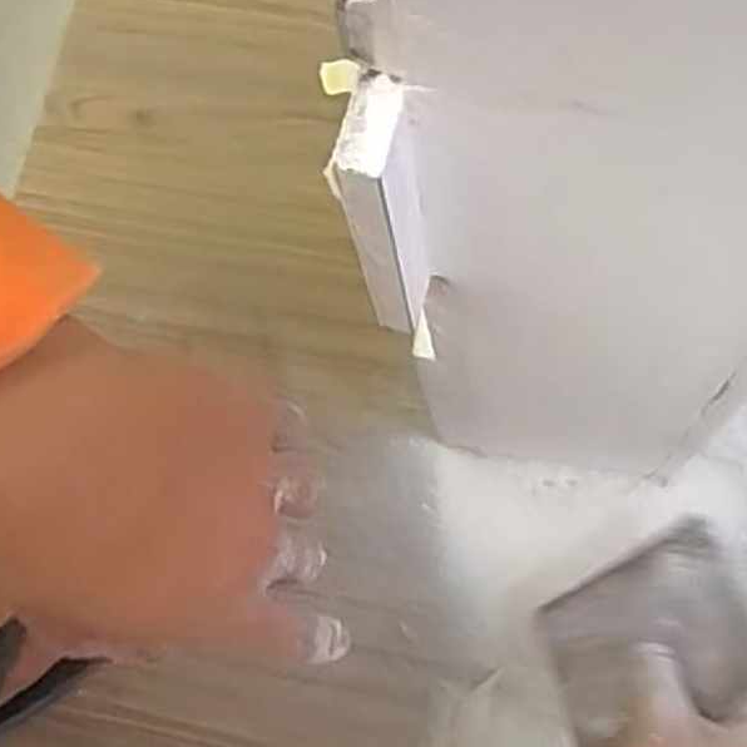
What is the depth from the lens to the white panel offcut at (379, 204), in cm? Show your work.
Edge pixels: (364, 73), (399, 335)
Real size across the line of sight ≈ 6.6 cm
Size in pixels = √((399 − 364)² + (335 − 73)²) = 264 px
Focal length ≈ 980 px
Distance = focal length × real size / size in pixels = 980 × 6.6 / 264 = 24.5 cm
